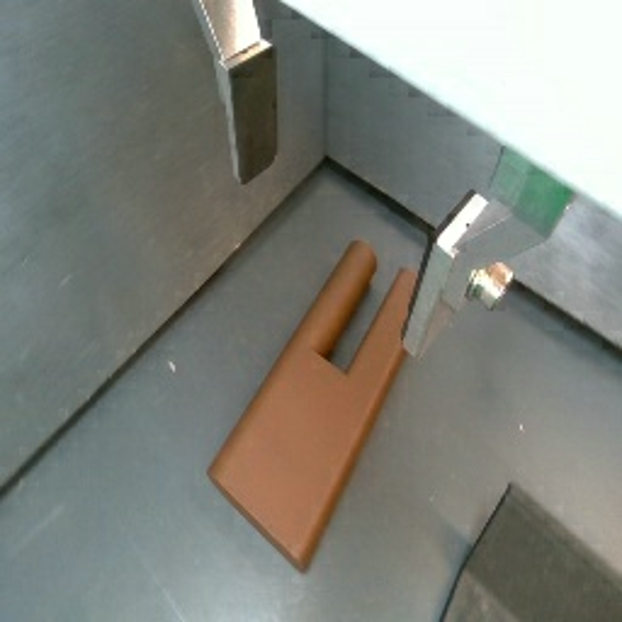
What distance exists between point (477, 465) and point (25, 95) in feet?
0.980

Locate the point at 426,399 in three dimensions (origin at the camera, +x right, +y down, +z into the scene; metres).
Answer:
(0.076, 0.040, 0.234)

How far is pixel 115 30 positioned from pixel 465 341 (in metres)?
0.270

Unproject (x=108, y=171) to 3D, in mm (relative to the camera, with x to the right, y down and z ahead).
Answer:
(-121, -66, 234)

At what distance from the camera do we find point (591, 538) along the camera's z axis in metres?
0.197

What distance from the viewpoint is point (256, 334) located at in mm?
258

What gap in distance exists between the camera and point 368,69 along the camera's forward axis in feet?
1.017

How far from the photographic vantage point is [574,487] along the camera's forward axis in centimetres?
20.9

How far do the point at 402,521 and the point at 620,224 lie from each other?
0.194 metres

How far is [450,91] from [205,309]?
0.222 m

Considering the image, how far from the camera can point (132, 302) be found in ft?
0.796

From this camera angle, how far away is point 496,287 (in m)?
0.110

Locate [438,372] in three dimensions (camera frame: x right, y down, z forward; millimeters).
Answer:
(86, 28, 242)

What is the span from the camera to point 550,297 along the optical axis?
0.828 feet

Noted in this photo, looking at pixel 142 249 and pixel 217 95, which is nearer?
pixel 142 249

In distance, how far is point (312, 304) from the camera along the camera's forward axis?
245 millimetres

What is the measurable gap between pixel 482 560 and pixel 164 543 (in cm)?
16.1

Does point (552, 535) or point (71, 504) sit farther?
point (71, 504)

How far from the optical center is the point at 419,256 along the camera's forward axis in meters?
0.288

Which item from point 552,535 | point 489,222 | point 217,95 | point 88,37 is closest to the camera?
point 489,222

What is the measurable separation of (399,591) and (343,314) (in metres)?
0.119

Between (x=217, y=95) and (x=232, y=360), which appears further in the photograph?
(x=217, y=95)

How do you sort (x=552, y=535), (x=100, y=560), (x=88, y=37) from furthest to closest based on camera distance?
(x=88, y=37)
(x=100, y=560)
(x=552, y=535)
